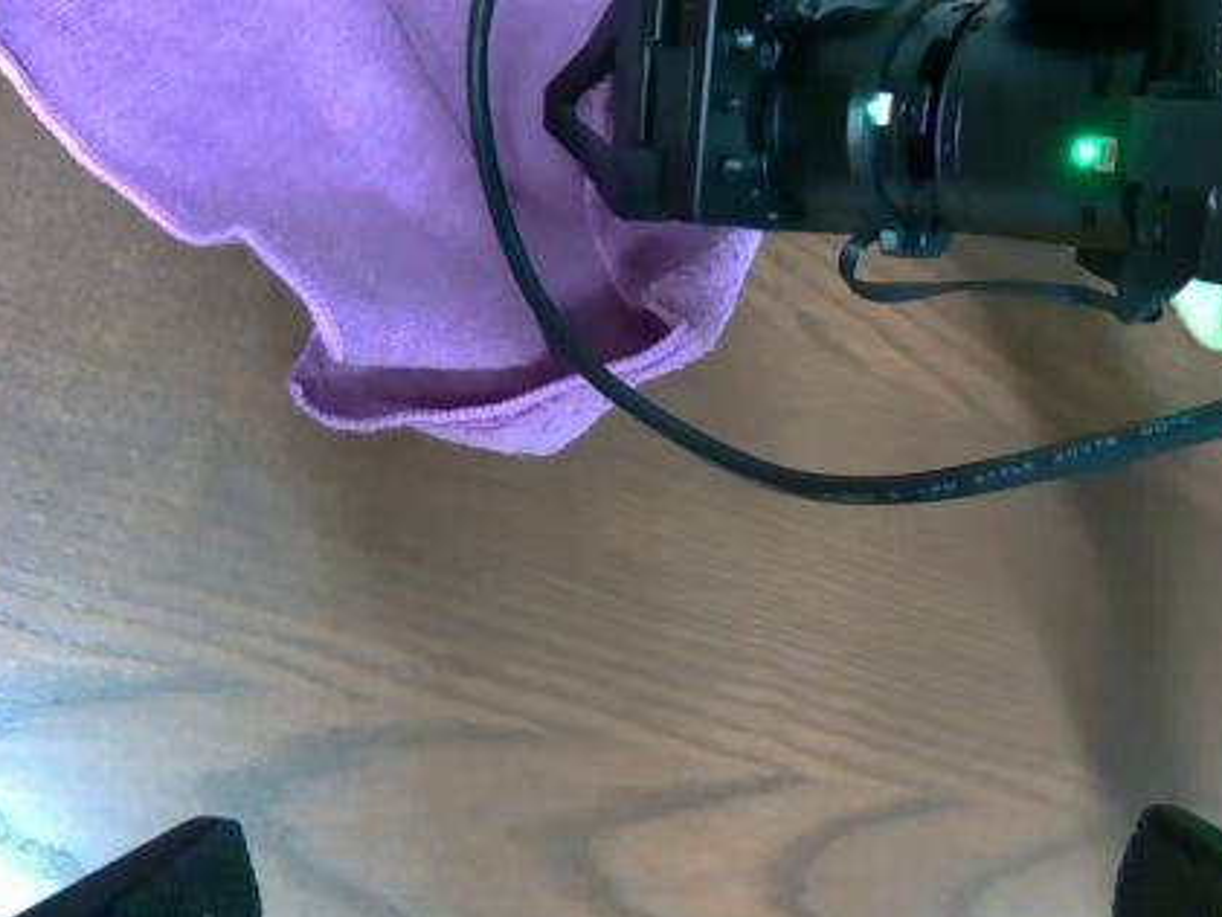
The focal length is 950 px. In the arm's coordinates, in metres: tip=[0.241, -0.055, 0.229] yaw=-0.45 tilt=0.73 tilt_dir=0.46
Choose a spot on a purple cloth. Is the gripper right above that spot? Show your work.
Purple cloth: pixel (265, 114)
Spot straight below the gripper: (308, 688)
Offset right in the image ≈ -0.024 m
Offset up in the image ≈ 0.183 m
Image right, in the arm's axes = (cos(yaw), sin(yaw)) = (cos(-0.45), sin(-0.45)) = (0.900, -0.435)
Image up, in the arm's axes = (-sin(yaw), cos(yaw)) = (0.435, 0.900)
Move = offset right × image right + offset up × image up = -0.024 × (0.900, -0.435) + 0.183 × (0.435, 0.900) = (0.058, 0.175) m
New position = tip + move = (0.241, -0.055) + (0.058, 0.175) = (0.299, 0.120) m
Length of the move = √(0.058² + 0.175²) = 0.184 m
Lined up (within 0.02 m)? 0.184 ≥ 0.02, so no
